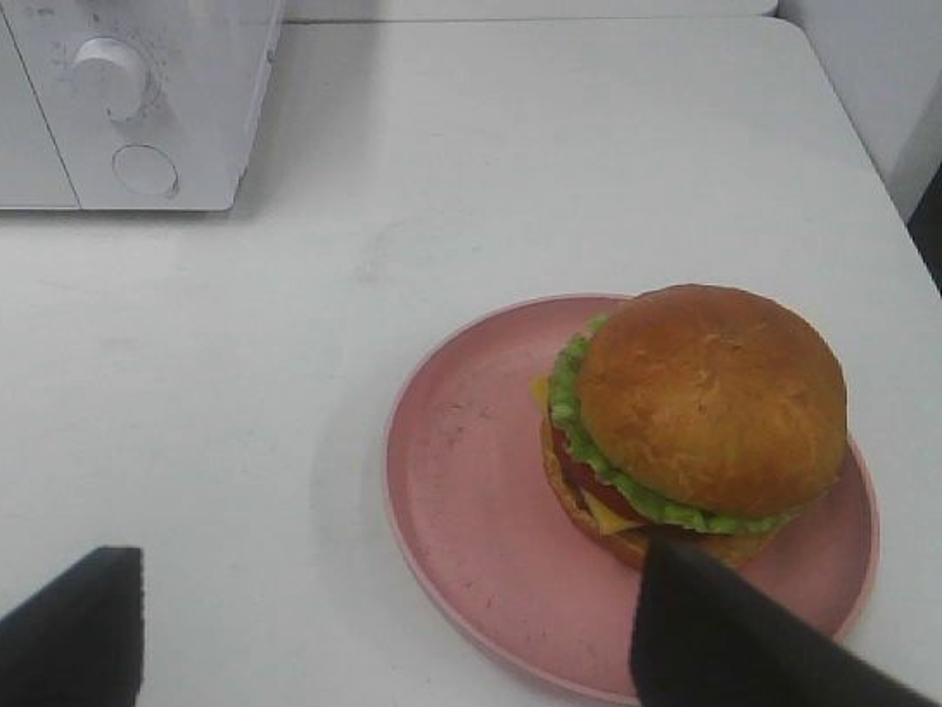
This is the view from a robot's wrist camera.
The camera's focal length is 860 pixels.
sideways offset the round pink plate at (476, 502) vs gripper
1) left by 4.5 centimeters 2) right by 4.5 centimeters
2

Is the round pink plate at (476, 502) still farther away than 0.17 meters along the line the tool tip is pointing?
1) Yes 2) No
1

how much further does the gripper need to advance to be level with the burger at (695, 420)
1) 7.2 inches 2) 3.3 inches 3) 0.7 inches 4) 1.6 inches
1

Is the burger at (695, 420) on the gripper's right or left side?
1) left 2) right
2

